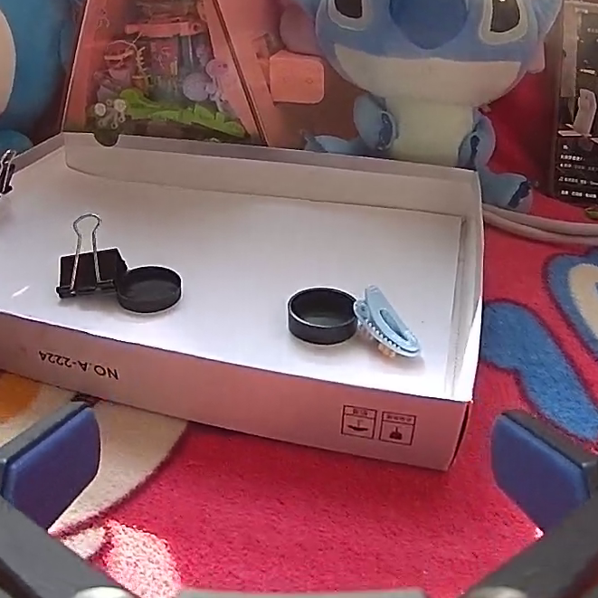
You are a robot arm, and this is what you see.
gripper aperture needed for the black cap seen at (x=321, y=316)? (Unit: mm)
32 millimetres
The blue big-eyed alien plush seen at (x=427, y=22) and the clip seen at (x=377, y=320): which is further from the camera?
The blue big-eyed alien plush
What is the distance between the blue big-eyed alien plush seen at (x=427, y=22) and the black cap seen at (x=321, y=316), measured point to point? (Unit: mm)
197 millimetres
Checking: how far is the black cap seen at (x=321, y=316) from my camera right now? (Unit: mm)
321 millimetres
